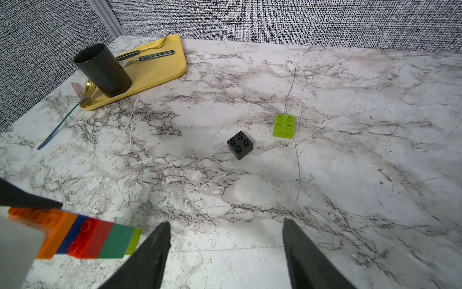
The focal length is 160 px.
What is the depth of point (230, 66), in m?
0.42
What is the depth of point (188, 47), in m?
0.51
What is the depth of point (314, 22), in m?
0.38
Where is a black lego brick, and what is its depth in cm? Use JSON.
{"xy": [239, 143], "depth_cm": 27.2}
